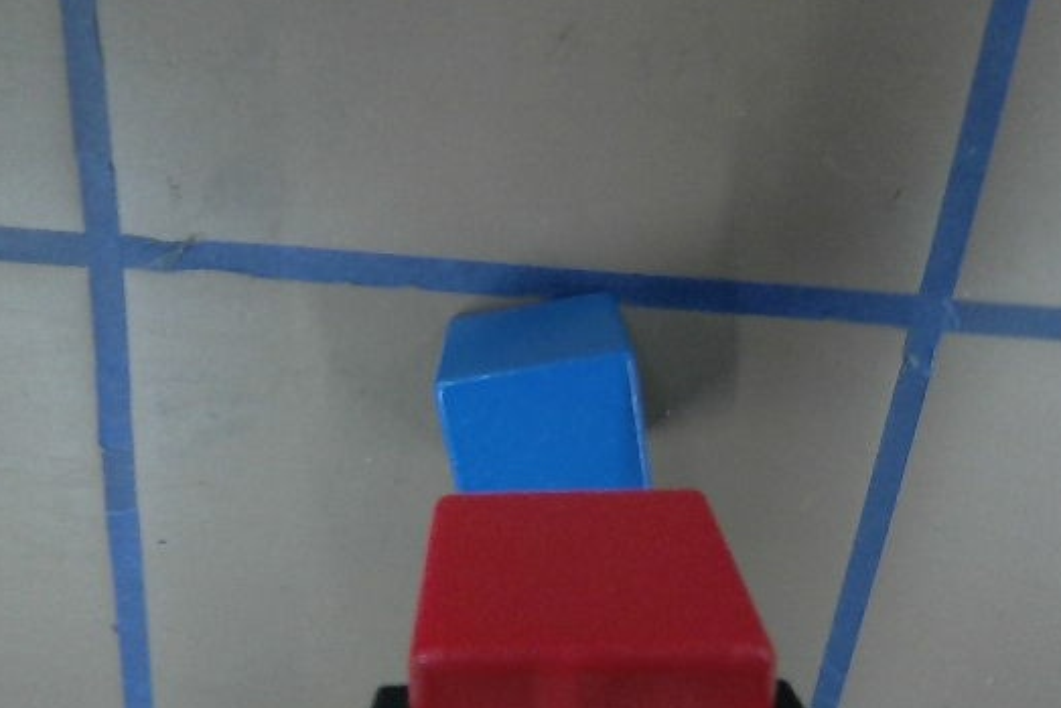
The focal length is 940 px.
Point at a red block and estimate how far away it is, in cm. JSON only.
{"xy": [591, 706], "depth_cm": 12.8}
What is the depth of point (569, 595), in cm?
13.9
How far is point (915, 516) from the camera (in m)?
0.296
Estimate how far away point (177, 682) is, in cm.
32.4
